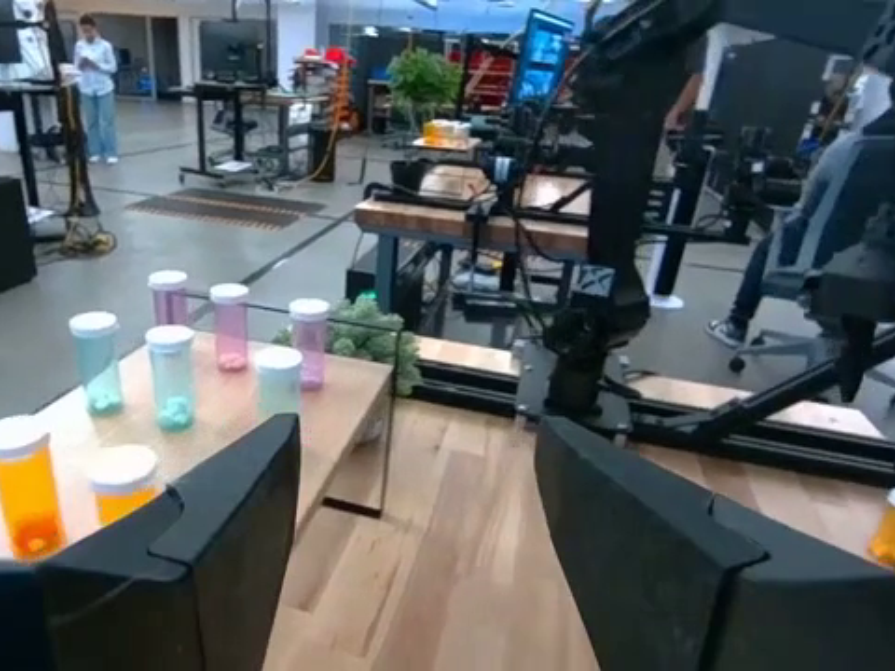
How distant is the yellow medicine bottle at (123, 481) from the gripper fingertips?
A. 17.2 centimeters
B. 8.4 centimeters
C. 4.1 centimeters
A. 17.2 centimeters
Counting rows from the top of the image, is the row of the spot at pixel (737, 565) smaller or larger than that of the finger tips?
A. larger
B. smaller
A. larger
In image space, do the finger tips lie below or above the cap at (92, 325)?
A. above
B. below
B. below
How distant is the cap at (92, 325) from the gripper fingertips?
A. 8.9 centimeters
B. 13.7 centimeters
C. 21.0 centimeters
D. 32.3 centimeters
D. 32.3 centimeters
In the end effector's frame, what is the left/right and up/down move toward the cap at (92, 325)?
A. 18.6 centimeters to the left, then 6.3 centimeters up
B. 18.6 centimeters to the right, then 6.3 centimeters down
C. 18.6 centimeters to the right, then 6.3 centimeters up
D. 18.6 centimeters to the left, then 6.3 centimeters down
D. 18.6 centimeters to the left, then 6.3 centimeters down
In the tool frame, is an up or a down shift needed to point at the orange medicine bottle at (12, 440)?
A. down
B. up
A. down
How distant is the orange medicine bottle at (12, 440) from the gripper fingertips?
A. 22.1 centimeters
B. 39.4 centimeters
A. 22.1 centimeters
